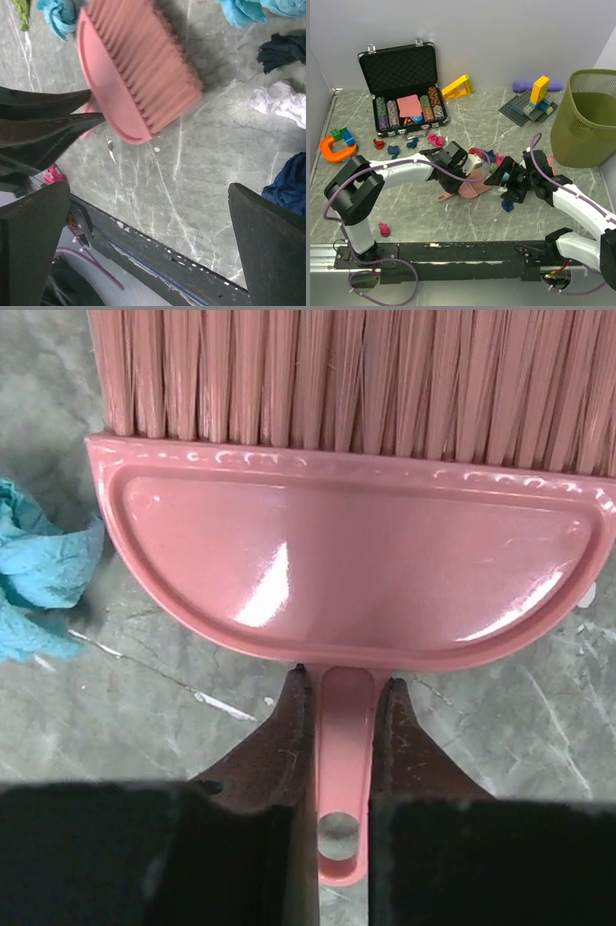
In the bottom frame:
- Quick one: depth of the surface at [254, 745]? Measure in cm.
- 9.6 centimetres
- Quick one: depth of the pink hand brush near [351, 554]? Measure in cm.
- 12.9 centimetres
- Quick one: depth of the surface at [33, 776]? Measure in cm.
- 17.7 centimetres
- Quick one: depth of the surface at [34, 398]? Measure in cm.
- 13.3 centimetres
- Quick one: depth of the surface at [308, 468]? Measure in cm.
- 12.1 centimetres
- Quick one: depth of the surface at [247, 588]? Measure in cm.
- 13.5 centimetres
